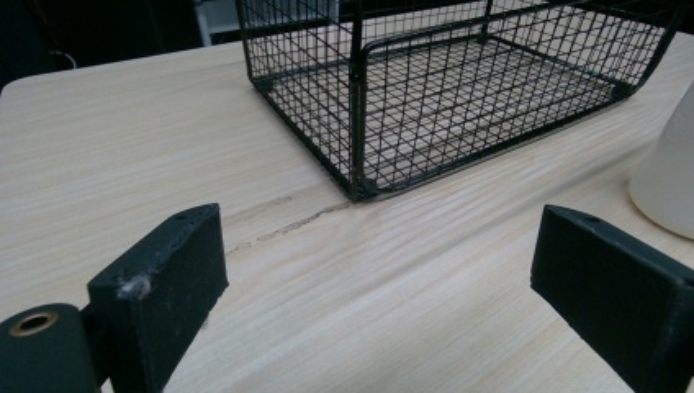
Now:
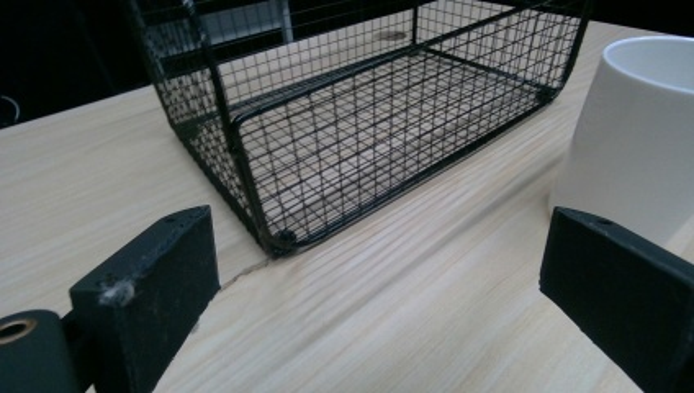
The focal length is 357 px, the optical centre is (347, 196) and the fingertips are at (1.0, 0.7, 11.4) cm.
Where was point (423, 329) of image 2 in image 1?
[503, 280]
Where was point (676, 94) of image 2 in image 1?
out of view
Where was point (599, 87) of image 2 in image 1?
out of view
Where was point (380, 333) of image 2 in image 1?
[462, 277]
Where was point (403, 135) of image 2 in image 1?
[477, 109]
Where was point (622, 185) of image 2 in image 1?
out of view
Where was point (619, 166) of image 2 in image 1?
out of view
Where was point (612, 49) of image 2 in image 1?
out of view
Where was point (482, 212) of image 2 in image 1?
[558, 187]
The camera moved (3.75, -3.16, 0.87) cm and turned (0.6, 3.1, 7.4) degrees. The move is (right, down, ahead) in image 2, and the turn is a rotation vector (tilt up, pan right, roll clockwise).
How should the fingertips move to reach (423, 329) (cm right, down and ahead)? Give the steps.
Match in image 1: (503, 280)
Lens distortion: small
With the camera's turn undone = (503, 280) rotated by (-0.6, -3.1, -7.4) degrees = (490, 263)
Disparity in x = 490 - 423 = 67 px
Pixels from centre = 490 - 347 = 143 px
Depth = (focal length * move right - pixels from centre * move ahead) / disparity = (357 * 3.75 - 143 * 0.87) / 67 = (1338.75 - 124.41) / 67 = 1214.34 / 67 = 18.1 cm
Right of the camera = (x - centre x) * depth / focal length = (423 - 347) * 18.1 / 357 = 3.9 cm
Down from the camera = (y - centre y) * depth / focal length = (329 - 196) * 18.1 / 357 = 6.7 cm
Offset = (right, down, depth) - fingertips = (3.9, 6.7, 18.1) - (1.0, 0.7, 11.4) = (2.9, 6.0, 6.7) cm
Is that point where the fingertips would close? no
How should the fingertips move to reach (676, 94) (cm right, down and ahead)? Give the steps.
Match in image 1: out of view, so can't triangulate
Depth by eye: about 14.1 cm
Right of the camera: about 13.2 cm
Down from the camera: about -4.1 cm
Offset = (right, down, depth) - fingertips = (13.2, -4.1, 14.1) - (1.0, 0.7, 11.4) = (12.2, -4.8, 2.7) cm
Is that point where the fingertips would close? no
